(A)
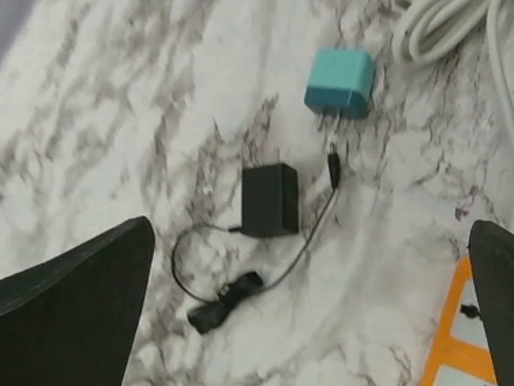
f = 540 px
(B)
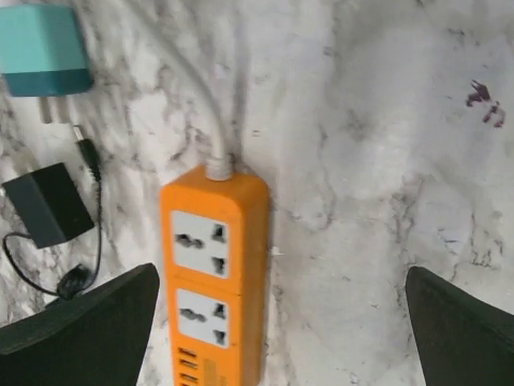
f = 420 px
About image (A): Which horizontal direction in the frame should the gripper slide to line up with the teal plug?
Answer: Right.
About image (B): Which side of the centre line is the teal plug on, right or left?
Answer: Left.
